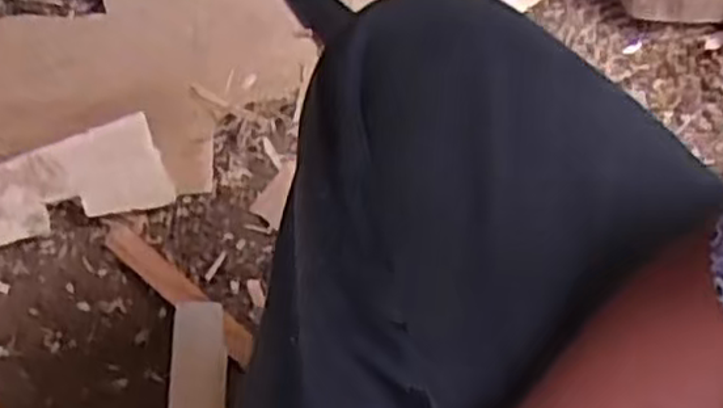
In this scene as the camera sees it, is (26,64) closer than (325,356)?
No

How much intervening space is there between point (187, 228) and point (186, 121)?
0.352ft

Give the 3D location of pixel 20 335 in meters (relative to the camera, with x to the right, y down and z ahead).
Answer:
(-0.302, 0.116, 0.757)

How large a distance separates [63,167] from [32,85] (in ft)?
0.38

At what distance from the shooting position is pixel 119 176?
0.78 m

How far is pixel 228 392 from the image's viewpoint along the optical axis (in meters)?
0.71

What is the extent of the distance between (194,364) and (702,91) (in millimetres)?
537

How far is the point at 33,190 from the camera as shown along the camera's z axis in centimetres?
77.1

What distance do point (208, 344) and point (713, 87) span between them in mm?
529

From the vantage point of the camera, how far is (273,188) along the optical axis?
0.80m

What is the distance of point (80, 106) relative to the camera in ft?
2.74

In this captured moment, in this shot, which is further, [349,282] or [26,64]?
[26,64]

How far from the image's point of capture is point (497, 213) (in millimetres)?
418

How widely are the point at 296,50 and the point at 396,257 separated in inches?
18.60

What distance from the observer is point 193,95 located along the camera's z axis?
832 mm

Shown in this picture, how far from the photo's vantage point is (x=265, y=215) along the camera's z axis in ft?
2.60

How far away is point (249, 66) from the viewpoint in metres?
0.86

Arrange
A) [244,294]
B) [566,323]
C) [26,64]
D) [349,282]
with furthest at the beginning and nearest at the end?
[26,64] → [244,294] → [349,282] → [566,323]

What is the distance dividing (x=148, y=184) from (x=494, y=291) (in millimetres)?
458

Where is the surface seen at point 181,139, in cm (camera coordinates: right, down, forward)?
(-17.0, -6.1, 82.7)

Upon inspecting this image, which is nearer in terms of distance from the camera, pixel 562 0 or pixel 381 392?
pixel 381 392

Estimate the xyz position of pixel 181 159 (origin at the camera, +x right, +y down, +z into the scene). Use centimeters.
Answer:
(-16.8, -4.2, 81.7)

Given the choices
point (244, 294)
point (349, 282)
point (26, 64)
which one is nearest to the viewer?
point (349, 282)
